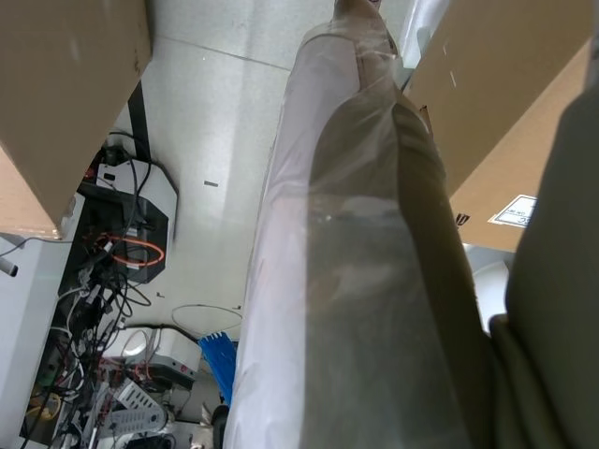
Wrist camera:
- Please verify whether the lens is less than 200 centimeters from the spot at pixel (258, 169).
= Yep.
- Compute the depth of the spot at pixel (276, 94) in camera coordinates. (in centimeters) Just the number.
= 92.7
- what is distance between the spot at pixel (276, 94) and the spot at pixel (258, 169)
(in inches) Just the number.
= 11.8
